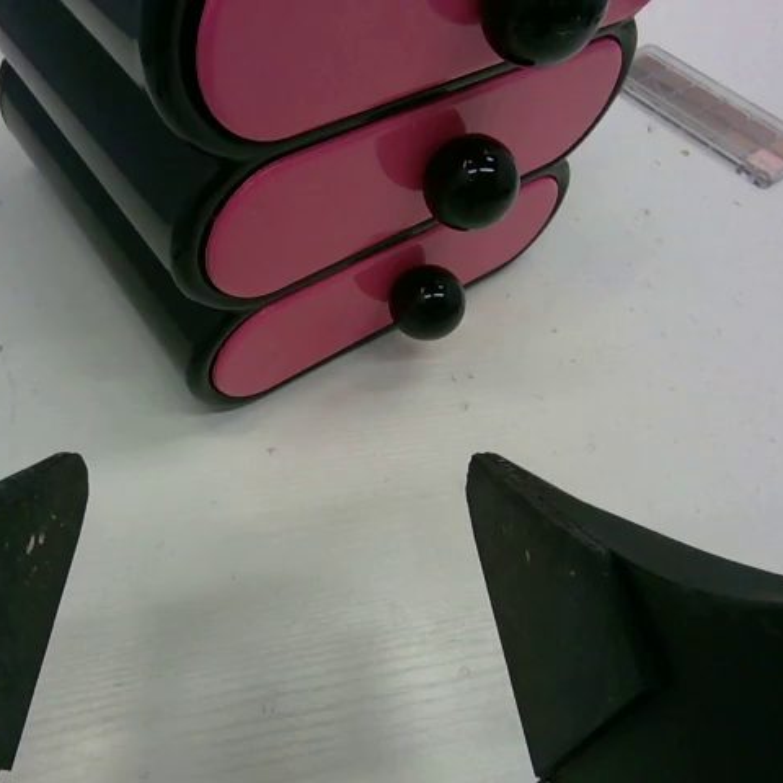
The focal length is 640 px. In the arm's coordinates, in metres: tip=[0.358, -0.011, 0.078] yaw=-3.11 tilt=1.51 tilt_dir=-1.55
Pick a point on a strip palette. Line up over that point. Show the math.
Strip palette: at (720, 115)
Spot straight below the gripper: (268, 592)
Offset right in the picture ≈ 0.280 m
Offset up in the picture ≈ 0.305 m
Picture right, in the arm's axes = (cos(yaw), sin(yaw)) = (cos(-3.11), sin(-3.11)) = (-1.000, -0.032)
Picture up, in the arm's axes = (-sin(yaw), cos(yaw)) = (0.032, -1.000)
Move = offset right × picture right + offset up × picture up = 0.280 × (-1.000, -0.032) + 0.305 × (0.032, -1.000) = (-0.270, -0.314) m
Target = tip + move = (0.358, -0.011) + (-0.270, -0.314) = (0.088, -0.325) m
Length of the move = √((-0.270)² + (-0.314)²) = 0.414 m
Lined up to begin with (within 0.02 m)? 0.414 ≥ 0.02, so no
